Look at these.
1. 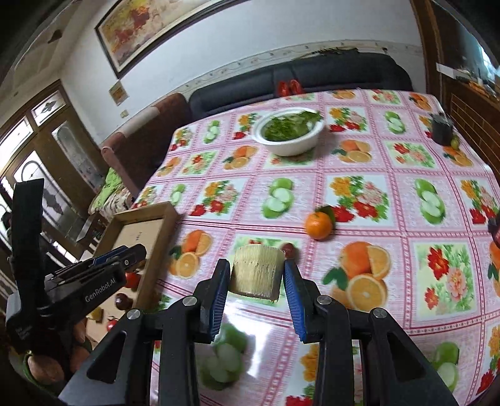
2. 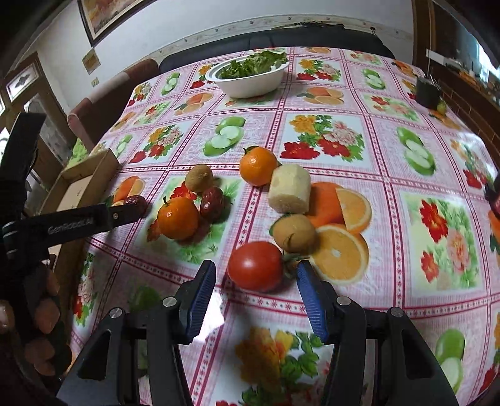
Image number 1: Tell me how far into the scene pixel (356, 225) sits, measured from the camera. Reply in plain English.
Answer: Pixel (356, 225) has a depth from the camera of 0.225 m.
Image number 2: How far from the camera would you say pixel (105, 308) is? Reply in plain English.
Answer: Pixel (105, 308) sits 0.128 m from the camera.
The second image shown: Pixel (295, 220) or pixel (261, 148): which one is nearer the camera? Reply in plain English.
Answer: Between pixel (261, 148) and pixel (295, 220), the nearer to the camera turns out to be pixel (295, 220).
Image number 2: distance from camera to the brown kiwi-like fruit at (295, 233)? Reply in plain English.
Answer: The image puts the brown kiwi-like fruit at (295, 233) at a depth of 0.118 m.
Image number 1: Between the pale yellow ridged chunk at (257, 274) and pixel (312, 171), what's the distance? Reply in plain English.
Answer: Going straight from the pale yellow ridged chunk at (257, 274) to pixel (312, 171) covers 0.255 m.
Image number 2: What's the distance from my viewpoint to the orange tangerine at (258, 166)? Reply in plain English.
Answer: The camera sees the orange tangerine at (258, 166) at a depth of 0.153 m.
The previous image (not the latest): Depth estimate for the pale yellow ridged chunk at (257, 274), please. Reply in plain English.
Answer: The pale yellow ridged chunk at (257, 274) is at a depth of 0.107 m.
